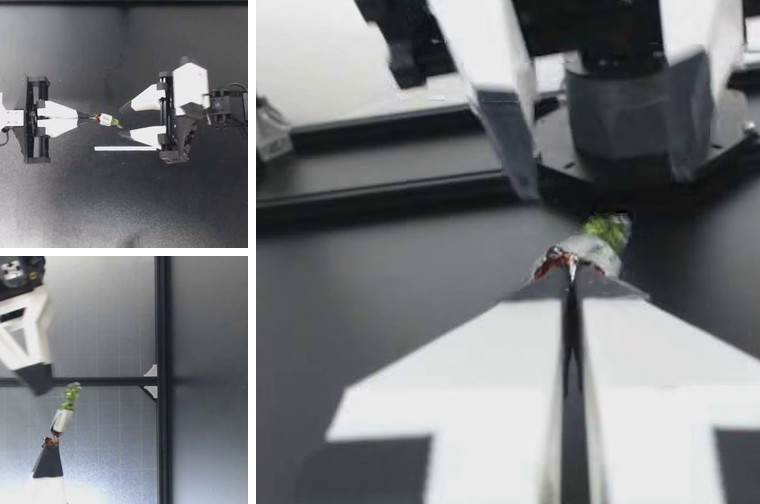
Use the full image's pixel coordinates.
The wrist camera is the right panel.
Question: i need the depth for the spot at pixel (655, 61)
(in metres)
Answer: Relative to the camera, the spot at pixel (655, 61) sits at a depth of 0.593 metres.

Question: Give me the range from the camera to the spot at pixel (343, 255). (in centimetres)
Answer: From the lens, the spot at pixel (343, 255) is about 63.9 centimetres away.

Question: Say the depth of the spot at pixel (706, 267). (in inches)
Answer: Measured from the camera, the spot at pixel (706, 267) is 20.3 inches away.

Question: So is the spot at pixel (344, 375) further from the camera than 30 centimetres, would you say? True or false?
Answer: true

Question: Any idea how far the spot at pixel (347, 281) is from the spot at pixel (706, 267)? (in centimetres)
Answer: The Euclidean distance from the spot at pixel (347, 281) to the spot at pixel (706, 267) measures 27.6 centimetres.

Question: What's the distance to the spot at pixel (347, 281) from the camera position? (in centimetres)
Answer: From where the picture was taken, the spot at pixel (347, 281) is about 60.4 centimetres away.

